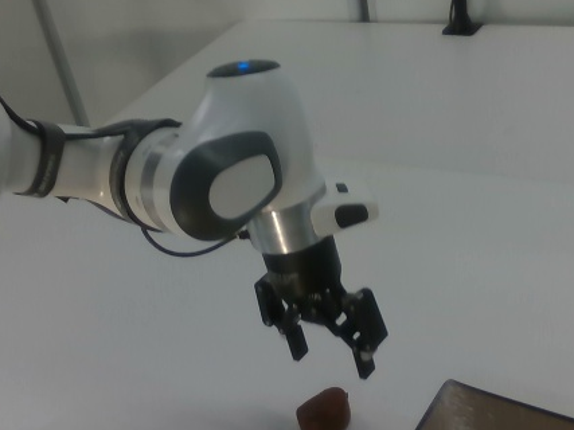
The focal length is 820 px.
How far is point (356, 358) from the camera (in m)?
0.84
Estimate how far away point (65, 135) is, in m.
0.72
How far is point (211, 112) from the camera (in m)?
0.71
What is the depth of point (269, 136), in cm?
72.8
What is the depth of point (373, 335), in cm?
82.4
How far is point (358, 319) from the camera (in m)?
0.81
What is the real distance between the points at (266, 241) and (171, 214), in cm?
12.7
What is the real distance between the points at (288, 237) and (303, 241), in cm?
1.5
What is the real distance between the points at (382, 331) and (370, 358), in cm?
3.7
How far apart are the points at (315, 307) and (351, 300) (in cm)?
4.5
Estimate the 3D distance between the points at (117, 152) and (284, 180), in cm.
15.4
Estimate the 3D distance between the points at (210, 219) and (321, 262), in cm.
15.8
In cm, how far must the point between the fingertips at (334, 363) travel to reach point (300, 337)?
4.9
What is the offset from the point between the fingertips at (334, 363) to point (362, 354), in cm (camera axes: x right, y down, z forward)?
2.6, -2.0, -5.0
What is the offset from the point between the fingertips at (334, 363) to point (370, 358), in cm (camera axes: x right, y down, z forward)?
3.5, -1.5, -4.7
